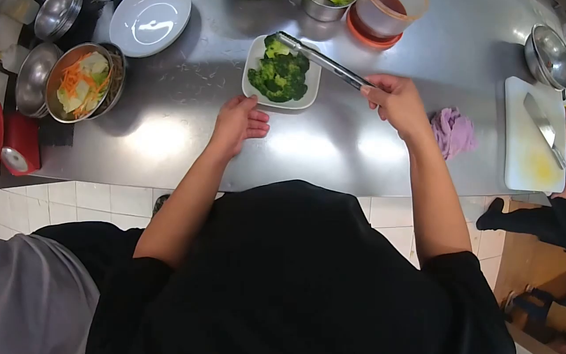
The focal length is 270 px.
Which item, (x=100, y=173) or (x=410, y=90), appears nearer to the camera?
(x=410, y=90)

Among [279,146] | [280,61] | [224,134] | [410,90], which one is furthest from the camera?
[279,146]

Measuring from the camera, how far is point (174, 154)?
543 millimetres

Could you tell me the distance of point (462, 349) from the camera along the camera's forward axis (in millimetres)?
150

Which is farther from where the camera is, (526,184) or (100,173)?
(526,184)

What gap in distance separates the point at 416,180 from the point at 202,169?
343mm

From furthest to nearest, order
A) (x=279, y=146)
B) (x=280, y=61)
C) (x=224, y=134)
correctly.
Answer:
(x=279, y=146) > (x=280, y=61) > (x=224, y=134)

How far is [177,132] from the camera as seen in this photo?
0.539 m

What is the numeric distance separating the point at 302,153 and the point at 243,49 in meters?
0.266

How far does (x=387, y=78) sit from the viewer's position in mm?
378

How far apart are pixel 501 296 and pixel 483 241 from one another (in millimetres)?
1079

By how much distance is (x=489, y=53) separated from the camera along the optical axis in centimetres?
58.6

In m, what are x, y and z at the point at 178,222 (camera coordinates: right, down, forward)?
(-0.155, 0.068, 0.377)

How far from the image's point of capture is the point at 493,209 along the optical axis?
1.565 meters

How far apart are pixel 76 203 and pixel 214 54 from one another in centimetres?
168.4

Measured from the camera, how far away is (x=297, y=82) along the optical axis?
0.512 m

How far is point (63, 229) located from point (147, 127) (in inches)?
35.58

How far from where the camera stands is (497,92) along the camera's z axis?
584 millimetres

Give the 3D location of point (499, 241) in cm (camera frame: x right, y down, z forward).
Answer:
(172.4, 55.2, 162.5)

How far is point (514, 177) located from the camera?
23.19 inches

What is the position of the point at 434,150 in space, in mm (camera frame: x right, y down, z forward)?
(219, -38, 348)

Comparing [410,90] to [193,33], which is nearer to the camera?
[410,90]

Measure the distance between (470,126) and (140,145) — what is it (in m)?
0.768
